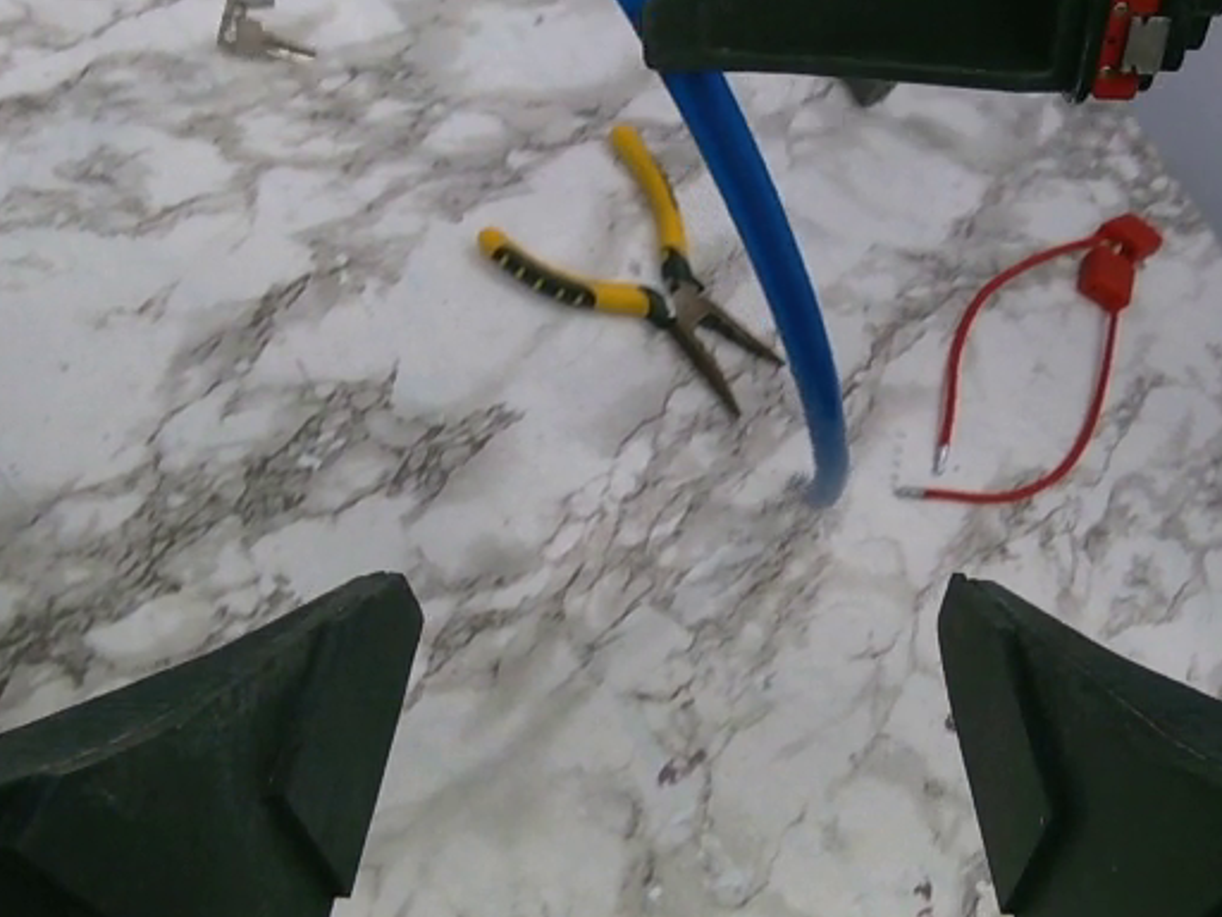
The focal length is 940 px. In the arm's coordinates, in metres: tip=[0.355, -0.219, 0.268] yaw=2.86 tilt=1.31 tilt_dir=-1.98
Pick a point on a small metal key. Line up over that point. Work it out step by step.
Small metal key: at (256, 37)
Going straight down, the gripper lands at: (430, 768)
Gap right in the image ≈ -0.118 m
Gap up in the image ≈ 0.317 m
Image right, in the arm's axes = (cos(yaw), sin(yaw)) = (cos(2.86), sin(2.86)) = (-0.961, 0.278)
Image up, in the arm's axes = (-sin(yaw), cos(yaw)) = (-0.278, -0.961)
Move = gap right × image right + gap up × image up = -0.118 × (-0.961, 0.278) + 0.317 × (-0.278, -0.961) = (0.025, -0.337) m
Goal = tip + move = (0.355, -0.219) + (0.025, -0.337) = (0.380, -0.556) m
Length of the move = √(0.025² + (-0.337)²) = 0.338 m
Lined up before moving (within 0.02 m)? 0.338 ≥ 0.02, so no
